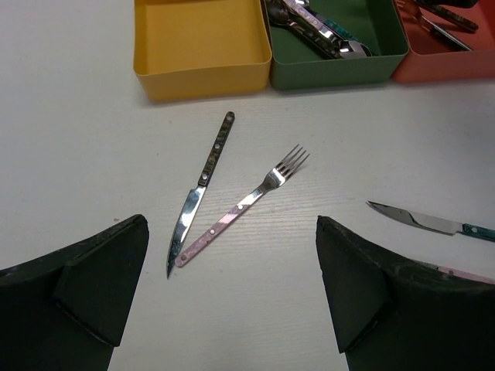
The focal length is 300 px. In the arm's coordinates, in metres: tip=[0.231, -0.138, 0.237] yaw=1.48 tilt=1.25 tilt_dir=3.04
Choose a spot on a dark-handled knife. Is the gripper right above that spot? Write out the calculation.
Dark-handled knife: at (202, 175)
Where the gripper would land: (232, 270)
Offset right in the picture ≈ -0.041 m
Offset up in the picture ≈ 0.118 m
Picture right, in the arm's axes = (cos(yaw), sin(yaw)) = (cos(1.48), sin(1.48)) = (0.091, 0.996)
Picture up, in the arm's axes = (-sin(yaw), cos(yaw)) = (-0.996, 0.091)
Move = offset right * picture right + offset up * picture up = -0.041 * (0.091, 0.996) + 0.118 * (-0.996, 0.091) = (-0.121, -0.030) m
Goal = tip + move = (0.231, -0.138) + (-0.121, -0.030) = (0.110, -0.168) m
Length of the move = sqrt((-0.121)^2 + (-0.030)^2) = 0.125 m
Lined up (within 0.02 m)? 0.125 >= 0.02, so no
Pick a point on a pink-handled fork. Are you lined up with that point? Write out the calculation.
Pink-handled fork: at (244, 202)
Where the gripper would land: (232, 270)
Offset right in the picture ≈ 0.014 m
Offset up in the picture ≈ 0.083 m
Picture right, in the arm's axes = (cos(yaw), sin(yaw)) = (cos(1.48), sin(1.48)) = (0.091, 0.996)
Picture up, in the arm's axes = (-sin(yaw), cos(yaw)) = (-0.996, 0.091)
Move = offset right * picture right + offset up * picture up = 0.014 * (0.091, 0.996) + 0.083 * (-0.996, 0.091) = (-0.081, 0.021) m
Goal = tip + move = (0.231, -0.138) + (-0.081, 0.021) = (0.150, -0.117) m
Length of the move = sqrt((-0.081)^2 + 0.021^2) = 0.084 m
Lined up (within 0.02 m)? 0.084 >= 0.02, so no
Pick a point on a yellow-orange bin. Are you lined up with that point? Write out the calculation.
Yellow-orange bin: at (200, 46)
Where the gripper would land: (232, 270)
Offset right in the picture ≈ -0.055 m
Offset up in the picture ≈ 0.336 m
Picture right, in the arm's axes = (cos(yaw), sin(yaw)) = (cos(1.48), sin(1.48)) = (0.091, 0.996)
Picture up, in the arm's axes = (-sin(yaw), cos(yaw)) = (-0.996, 0.091)
Move = offset right * picture right + offset up * picture up = -0.055 * (0.091, 0.996) + 0.336 * (-0.996, 0.091) = (-0.340, -0.024) m
Goal = tip + move = (0.231, -0.138) + (-0.340, -0.024) = (-0.109, -0.162) m
Length of the move = sqrt((-0.340)^2 + (-0.024)^2) = 0.341 m
Lined up (within 0.02 m)? 0.341 >= 0.02, so no
